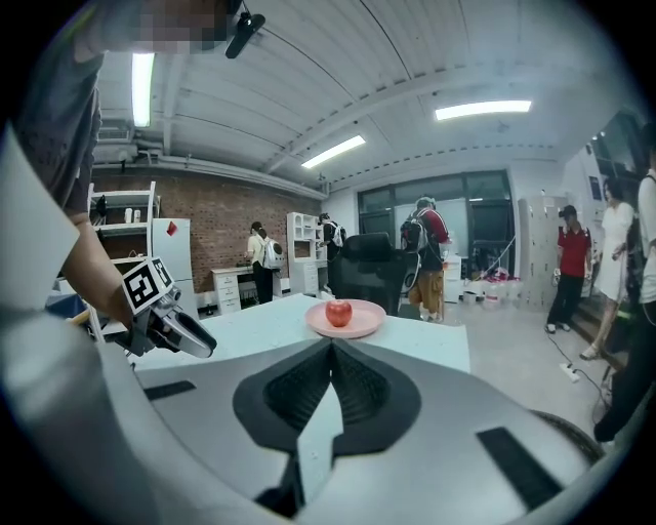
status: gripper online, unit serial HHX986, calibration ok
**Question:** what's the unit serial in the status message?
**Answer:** The unit serial is HHX986.

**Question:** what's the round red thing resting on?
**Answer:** A pink plate.

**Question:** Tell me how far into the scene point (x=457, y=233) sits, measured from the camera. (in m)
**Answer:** 2.69

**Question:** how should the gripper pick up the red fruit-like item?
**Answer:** Grip gently around its sides, then lift straight up.

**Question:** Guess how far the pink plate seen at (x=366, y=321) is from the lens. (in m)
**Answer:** 0.45

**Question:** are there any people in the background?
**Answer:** Yes, several people.

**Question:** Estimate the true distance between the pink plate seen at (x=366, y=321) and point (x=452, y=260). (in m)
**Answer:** 2.78

